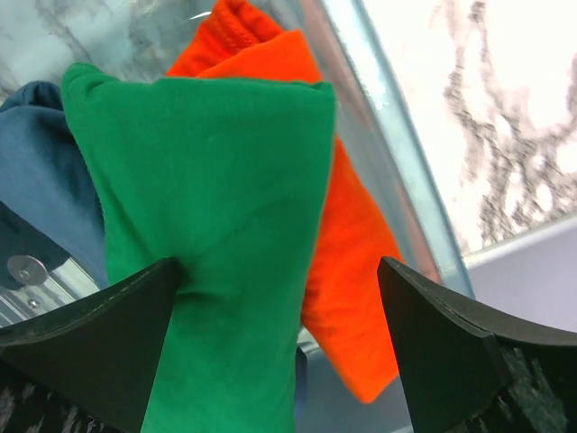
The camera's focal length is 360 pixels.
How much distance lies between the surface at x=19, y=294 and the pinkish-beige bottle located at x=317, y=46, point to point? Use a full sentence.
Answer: I'd need a view that shows the pinkish-beige bottle, and this one doesn't.
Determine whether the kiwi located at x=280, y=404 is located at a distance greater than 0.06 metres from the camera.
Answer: No kiwi in view, so I can't say.
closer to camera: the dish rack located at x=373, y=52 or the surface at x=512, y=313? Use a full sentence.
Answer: I'd need a view that shows the dish rack, and this one doesn't.
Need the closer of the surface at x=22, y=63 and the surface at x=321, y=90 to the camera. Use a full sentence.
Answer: Comparing the surface at x=22, y=63 and the surface at x=321, y=90, the smaller distance from the camera belongs to the surface at x=321, y=90.
